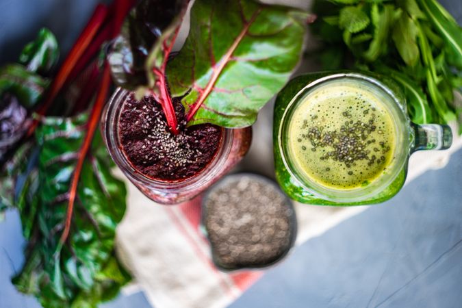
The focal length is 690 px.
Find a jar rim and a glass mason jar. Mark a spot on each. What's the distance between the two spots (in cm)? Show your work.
Jar rim: at (376, 182), depth: about 41.0 cm
Glass mason jar: at (400, 152), depth: about 40.6 cm
Difference across the image: about 2.2 cm
Depth difference = 41.0 - 40.6 = 0.4 cm
Straight-line distance = sqrt(difference across the image^2 + depth difference^2) = sqrt(2.2^2 + 0.4^2) = 2.2 cm
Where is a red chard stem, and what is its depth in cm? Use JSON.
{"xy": [85, 148], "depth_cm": 48.0}
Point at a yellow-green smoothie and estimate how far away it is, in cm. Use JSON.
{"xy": [342, 135], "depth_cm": 41.9}
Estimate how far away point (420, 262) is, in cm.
52.8
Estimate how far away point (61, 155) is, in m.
0.47
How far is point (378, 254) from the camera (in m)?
0.52
